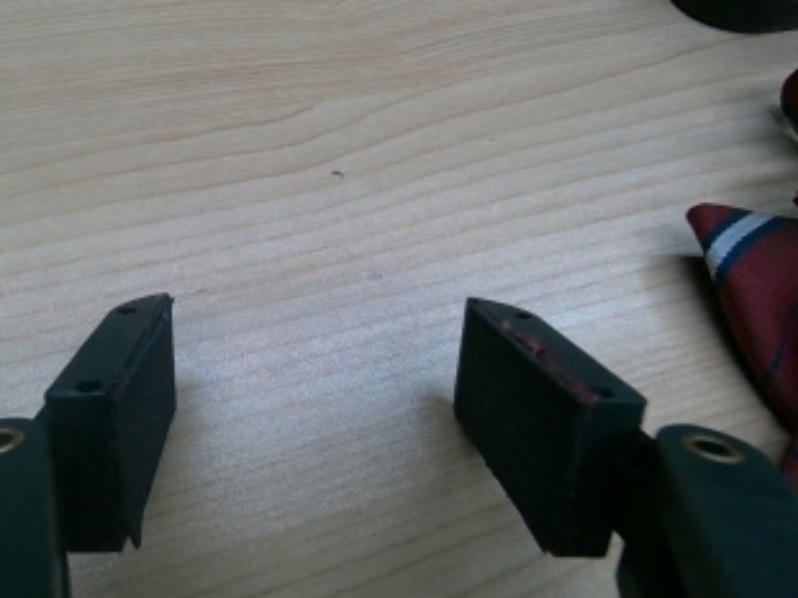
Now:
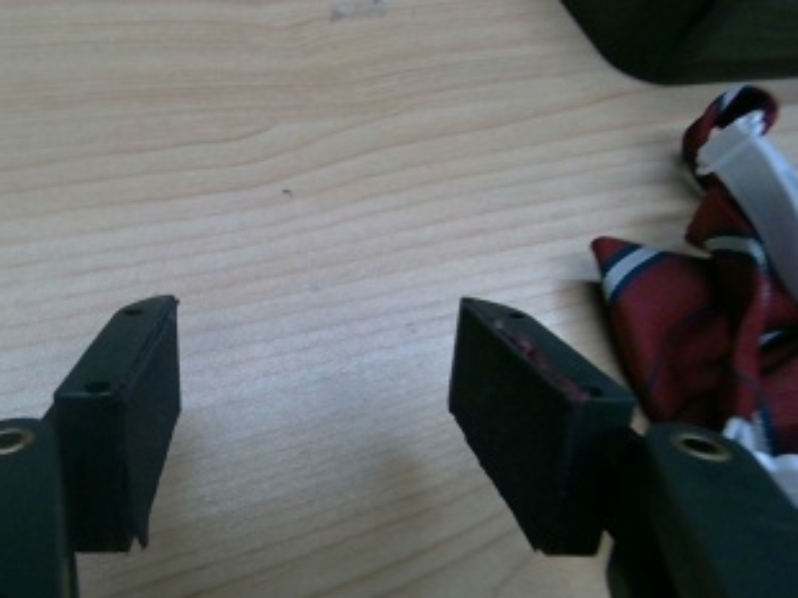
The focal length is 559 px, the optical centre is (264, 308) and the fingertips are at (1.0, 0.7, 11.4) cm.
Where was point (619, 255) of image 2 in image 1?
[724, 223]
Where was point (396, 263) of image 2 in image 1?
[463, 244]
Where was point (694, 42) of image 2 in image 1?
out of view
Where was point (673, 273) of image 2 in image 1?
[791, 241]
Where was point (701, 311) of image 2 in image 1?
out of view
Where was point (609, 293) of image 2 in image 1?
[714, 267]
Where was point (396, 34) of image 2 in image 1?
out of view
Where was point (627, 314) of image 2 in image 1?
[738, 290]
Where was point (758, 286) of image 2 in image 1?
out of view
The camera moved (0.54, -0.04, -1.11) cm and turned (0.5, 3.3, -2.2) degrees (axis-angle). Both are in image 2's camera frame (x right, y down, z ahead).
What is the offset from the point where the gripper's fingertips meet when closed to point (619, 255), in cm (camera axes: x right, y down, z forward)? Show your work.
Match in image 1: (724, 223)
Lens distortion: small
Without the rotation = (724, 223) rotated by (-0.5, -3.3, 2.2) degrees = (675, 248)
Disparity in x = 675 - 619 = 56 px
Pixels from centre = 675 - 264 = 411 px
Depth = (focal length * move right - pixels from centre * move ahead) / disparity = (559 * 0.54 - 411 * (-1.11)) / 56 = (301.86 - (-456.21)) / 56 = 758.07 / 56 = 13.5 cm
Right of the camera = (x - centre x) * depth / focal length = (619 - 264) * 13.5 / 559 = 8.6 cm
Down from the camera = (y - centre y) * depth / focal length = (255 - 308) * 13.5 / 559 = -1.3 cm
Offset = (right, down, depth) - fingertips = (8.6, -1.3, 13.5) - (1.0, 0.7, 11.4) = (7.6, -2.0, 2.1) cm
Between the fingers? no
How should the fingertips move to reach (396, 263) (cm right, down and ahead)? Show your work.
Match in image 1: (463, 244)
Lens distortion: small
Without the rotation = (463, 244) rotated by (-0.5, -3.3, 2.2) degrees = (429, 257)
Disparity in x = 429 - 396 = 33 px
Pixels from centre = 429 - 264 = 165 px
Depth = (focal length * move right - pixels from centre * move ahead) / disparity = (559 * 0.54 - 165 * (-1.11)) / 33 = (301.86 - (-183.15)) / 33 = 485.01 / 33 = 14.7 cm
Right of the camera = (x - centre x) * depth / focal length = (396 - 264) * 14.7 / 559 = 3.5 cm
Down from the camera = (y - centre y) * depth / focal length = (263 - 308) * 14.7 / 559 = -1.2 cm
Offset = (right, down, depth) - fingertips = (3.5, -1.2, 14.7) - (1.0, 0.7, 11.4) = (2.5, -1.9, 3.3) cm
Between the fingers? no
